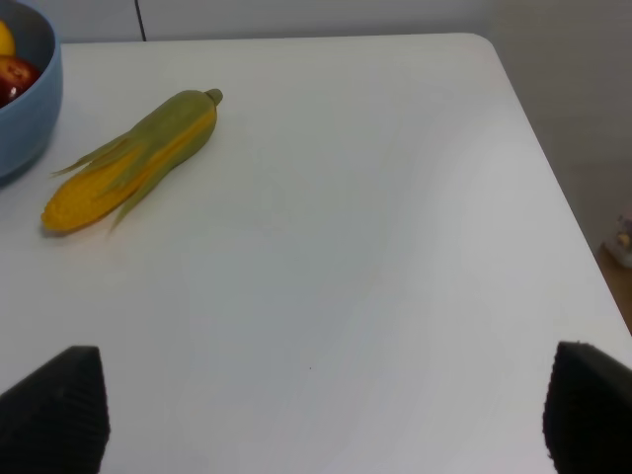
[request] Which is closer to the camera if you compare pixel [325, 146] and pixel [491, 362]?
[reply] pixel [491, 362]
[request] what is distance of pixel [121, 329] to the camera
[reply] about 431 millimetres
[request] So how far away from us is pixel [241, 156] in this picture?
[reply] about 546 millimetres
[request] Depth ordering question: pixel [26, 168] in front of pixel [477, 364] relative to the camera?
[reply] no
[request] In this picture, how far from the camera is pixel [348, 167]?
[reply] about 540 millimetres
